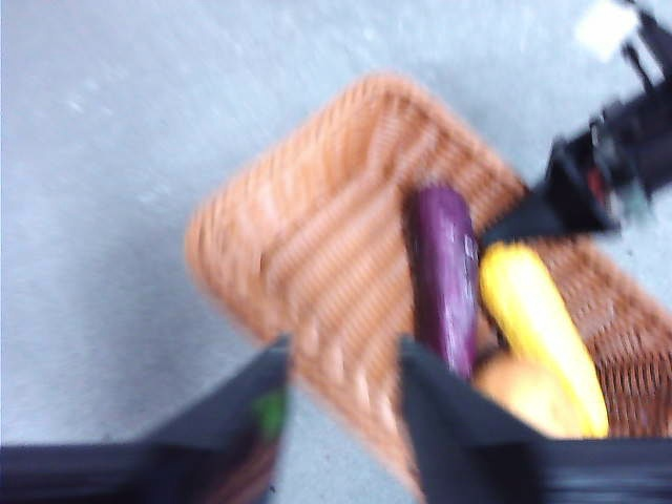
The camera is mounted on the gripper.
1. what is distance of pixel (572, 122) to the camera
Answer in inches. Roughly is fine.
Pixel (572, 122) sits about 21 inches away.
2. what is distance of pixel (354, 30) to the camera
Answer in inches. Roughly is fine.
Pixel (354, 30) sits about 23 inches away.
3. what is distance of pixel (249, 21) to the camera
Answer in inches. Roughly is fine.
Pixel (249, 21) sits about 23 inches away.
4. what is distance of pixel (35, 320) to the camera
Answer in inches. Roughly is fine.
Pixel (35, 320) sits about 15 inches away.
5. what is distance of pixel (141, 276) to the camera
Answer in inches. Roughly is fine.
Pixel (141, 276) sits about 16 inches away.
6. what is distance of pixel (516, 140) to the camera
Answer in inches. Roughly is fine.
Pixel (516, 140) sits about 20 inches away.
